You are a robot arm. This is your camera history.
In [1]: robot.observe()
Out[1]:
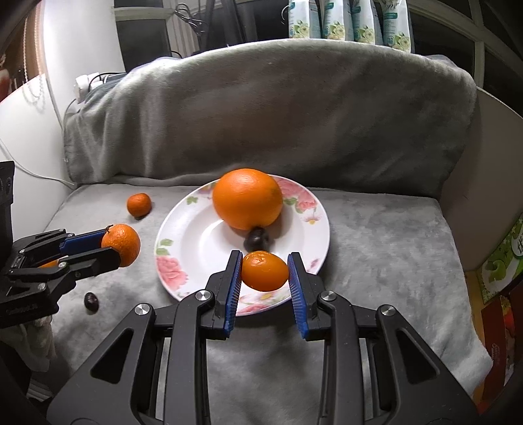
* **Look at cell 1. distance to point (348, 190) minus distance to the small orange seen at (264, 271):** 153 mm.
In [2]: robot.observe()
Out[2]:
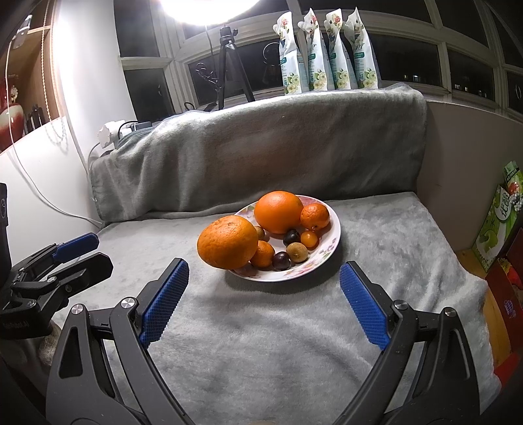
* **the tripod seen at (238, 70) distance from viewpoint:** 345 mm.
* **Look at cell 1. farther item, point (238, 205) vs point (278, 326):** Point (238, 205).
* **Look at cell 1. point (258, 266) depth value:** 107 mm.
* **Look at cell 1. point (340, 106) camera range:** 190 mm.
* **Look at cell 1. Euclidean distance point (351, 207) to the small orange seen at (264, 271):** 168 mm.
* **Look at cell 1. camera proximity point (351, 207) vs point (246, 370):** Point (246, 370).
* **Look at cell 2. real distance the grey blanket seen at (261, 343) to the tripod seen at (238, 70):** 459 mm.
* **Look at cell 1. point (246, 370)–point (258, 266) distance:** 95 mm.
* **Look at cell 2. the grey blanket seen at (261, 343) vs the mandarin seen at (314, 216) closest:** The grey blanket.
